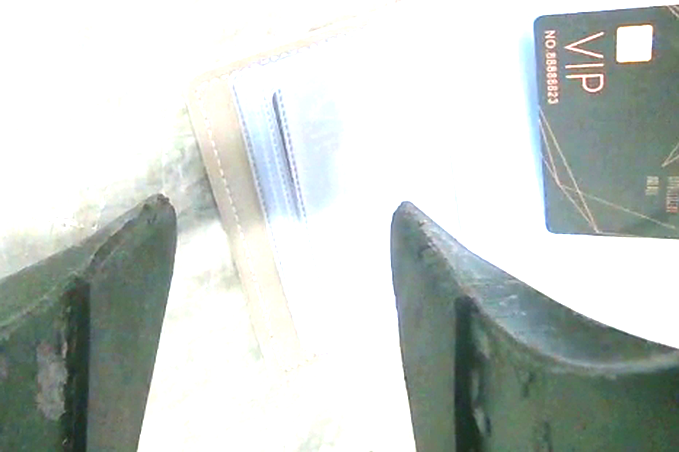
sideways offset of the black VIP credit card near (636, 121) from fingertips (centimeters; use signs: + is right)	+10.3
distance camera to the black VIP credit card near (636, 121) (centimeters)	18.5
